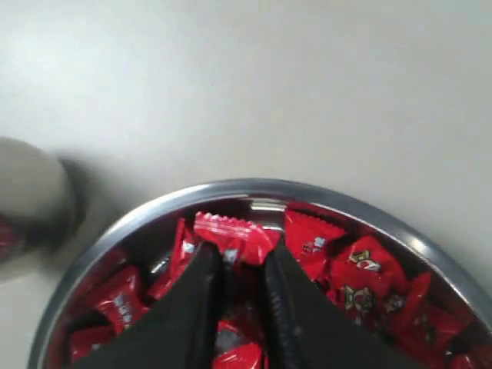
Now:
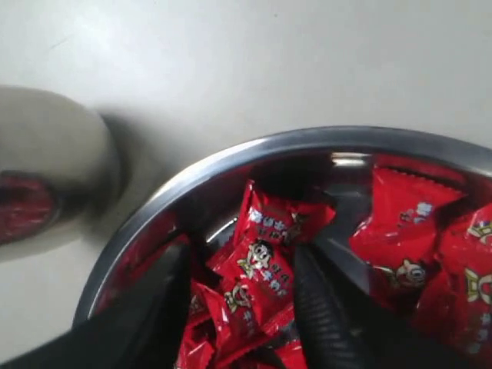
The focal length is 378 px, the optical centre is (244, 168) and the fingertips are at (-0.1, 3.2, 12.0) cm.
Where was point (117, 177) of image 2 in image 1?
[72, 215]
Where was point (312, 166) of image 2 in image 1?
[235, 209]
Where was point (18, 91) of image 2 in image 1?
out of view
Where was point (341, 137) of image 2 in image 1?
[258, 187]
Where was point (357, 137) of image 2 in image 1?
[270, 187]
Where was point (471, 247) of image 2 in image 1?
[350, 270]
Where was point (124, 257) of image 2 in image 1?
[81, 285]
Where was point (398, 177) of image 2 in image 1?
[301, 218]
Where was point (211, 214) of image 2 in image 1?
[156, 249]
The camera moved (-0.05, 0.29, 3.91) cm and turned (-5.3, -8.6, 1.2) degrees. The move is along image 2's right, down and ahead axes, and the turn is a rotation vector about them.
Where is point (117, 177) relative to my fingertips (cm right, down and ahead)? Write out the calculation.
Match in image 1: (72, 215)
Lens distortion: small
Without the rotation = (72, 215) rotated by (5.3, 8.6, -1.2) degrees = (138, 181)
Shift in x = 138 - 117 = 21 px
Pixels from centre = 138 - 244 = -106 px
Depth = (focal length * move right - pixels from centre * move ahead) / shift = (378 * (-0.05) - (-106) * 3.91) / 21 = (-18.9 - (-414.46)) / 21 = 395.56 / 21 = 18.8 cm
Right of the camera = (x - centre x) * depth / focal length = (117 - 244) * 18.8 / 378 = -6.3 cm
Down from the camera = (y - centre y) * depth / focal length = (177 - 168) * 18.8 / 378 = 0.4 cm
From the fingertips = (right, down, depth) - fingertips = (-6.3, 0.4, 18.8) - (-0.1, 3.2, 12.0) = (-6.2, -2.8, 6.8) cm
Between the fingers? no
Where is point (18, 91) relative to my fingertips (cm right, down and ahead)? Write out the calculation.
Match in image 1: out of view, so can't triangulate
Depth ~ 14.9 cm
Right of the camera = (x - centre x) * depth / focal length = (18 - 244) * 14.9 / 378 = -8.9 cm
Down from the camera = (y - centre y) * depth / focal length = (91 - 168) * 14.9 / 378 = -3.0 cm
From the fingertips = (right, down, depth) - fingertips = (-8.9, -3.0, 14.9) - (-0.1, 3.2, 12.0) = (-8.8, -6.2, 2.9) cm
Between the fingers? no
